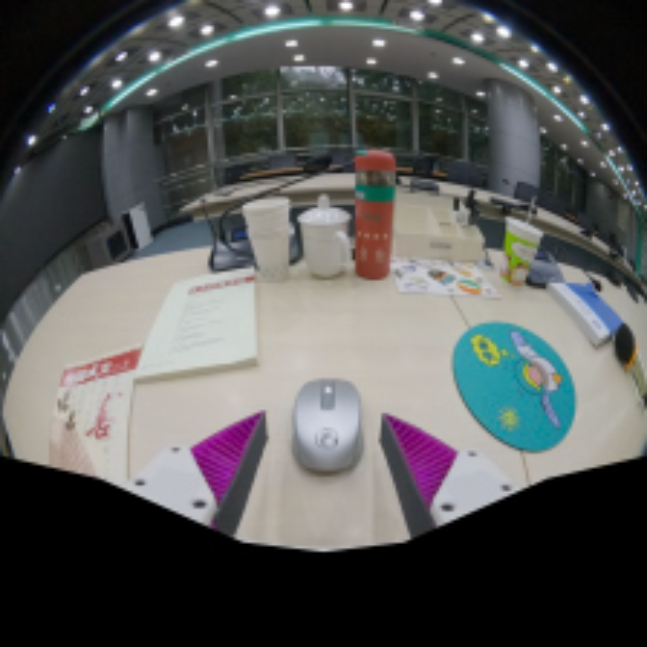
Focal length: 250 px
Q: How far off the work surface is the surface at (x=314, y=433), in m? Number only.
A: 0.030
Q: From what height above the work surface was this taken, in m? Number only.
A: 0.219
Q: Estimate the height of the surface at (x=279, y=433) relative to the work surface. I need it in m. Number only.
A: 0.000
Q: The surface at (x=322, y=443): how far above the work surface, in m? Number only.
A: 0.029
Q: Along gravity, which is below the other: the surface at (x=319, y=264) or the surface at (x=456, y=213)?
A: surface at (x=319, y=264)
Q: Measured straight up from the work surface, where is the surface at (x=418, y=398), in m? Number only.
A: 0.000
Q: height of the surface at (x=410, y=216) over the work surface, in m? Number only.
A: 0.077
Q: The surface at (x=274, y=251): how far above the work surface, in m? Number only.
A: 0.059
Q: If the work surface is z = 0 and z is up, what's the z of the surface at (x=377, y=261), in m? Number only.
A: 0.036
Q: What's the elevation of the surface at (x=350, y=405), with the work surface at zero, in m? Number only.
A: 0.029
